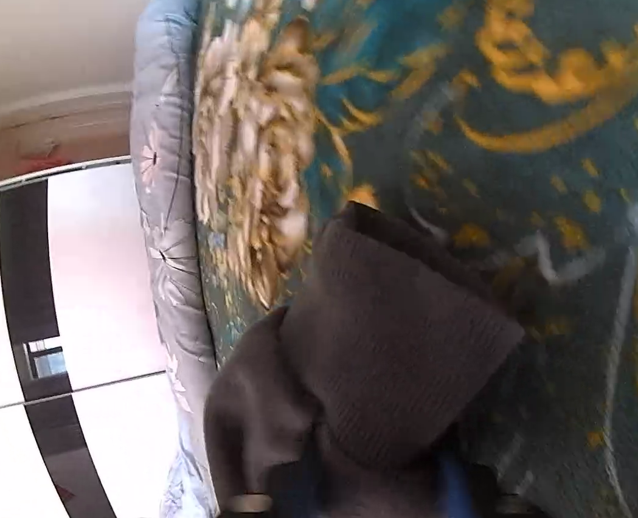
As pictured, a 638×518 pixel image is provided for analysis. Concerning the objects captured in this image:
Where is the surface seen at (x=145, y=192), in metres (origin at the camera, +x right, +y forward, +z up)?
(-0.356, 0.705, 0.149)

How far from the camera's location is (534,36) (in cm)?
7.8

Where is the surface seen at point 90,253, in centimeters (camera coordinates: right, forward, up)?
(-104.8, 149.5, 7.7)

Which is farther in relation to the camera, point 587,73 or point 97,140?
point 97,140

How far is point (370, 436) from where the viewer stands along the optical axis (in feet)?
0.312

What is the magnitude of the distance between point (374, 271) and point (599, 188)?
0.061 m

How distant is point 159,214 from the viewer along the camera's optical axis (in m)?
0.588

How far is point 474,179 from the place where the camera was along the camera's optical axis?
104 millimetres

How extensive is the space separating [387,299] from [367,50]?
0.383 feet

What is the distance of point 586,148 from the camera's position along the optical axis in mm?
71

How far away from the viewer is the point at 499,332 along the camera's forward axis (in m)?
0.084

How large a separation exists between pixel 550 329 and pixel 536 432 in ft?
0.106

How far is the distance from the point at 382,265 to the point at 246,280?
25.4cm

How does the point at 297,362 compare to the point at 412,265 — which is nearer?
the point at 412,265

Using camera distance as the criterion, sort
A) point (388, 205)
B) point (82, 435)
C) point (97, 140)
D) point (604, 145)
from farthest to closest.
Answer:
point (97, 140), point (82, 435), point (388, 205), point (604, 145)

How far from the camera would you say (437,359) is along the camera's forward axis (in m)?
0.089

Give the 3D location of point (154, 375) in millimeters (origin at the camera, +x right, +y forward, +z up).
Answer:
(-791, 1586, -503)

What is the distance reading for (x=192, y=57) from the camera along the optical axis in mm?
556

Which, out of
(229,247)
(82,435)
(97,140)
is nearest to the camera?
(229,247)

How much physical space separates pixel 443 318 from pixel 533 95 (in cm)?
6.6

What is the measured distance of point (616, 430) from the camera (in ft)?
0.209

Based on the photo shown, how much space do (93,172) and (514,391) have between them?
6.135 ft

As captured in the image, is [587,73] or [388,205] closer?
[587,73]
